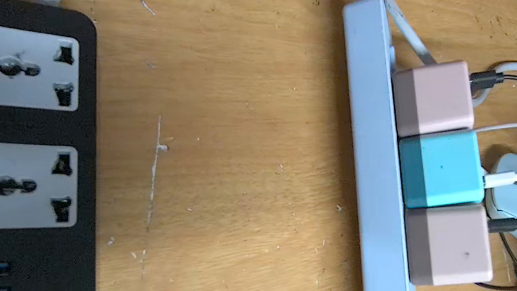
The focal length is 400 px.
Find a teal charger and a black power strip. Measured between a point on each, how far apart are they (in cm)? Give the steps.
Teal charger: pixel (441, 168), depth ≈ 22.9 cm
Black power strip: pixel (22, 272), depth ≈ 15.8 cm
Offset in the image plane ≈ 19.3 cm
Depth offset = 22.9 - 15.8 = 7.1 cm
Total distance = √(offset in the image plane² + depth offset²) = √(19.3² + 7.1²) = 20.6 cm
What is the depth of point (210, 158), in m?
0.233
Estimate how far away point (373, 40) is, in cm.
25.0
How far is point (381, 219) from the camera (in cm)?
23.0
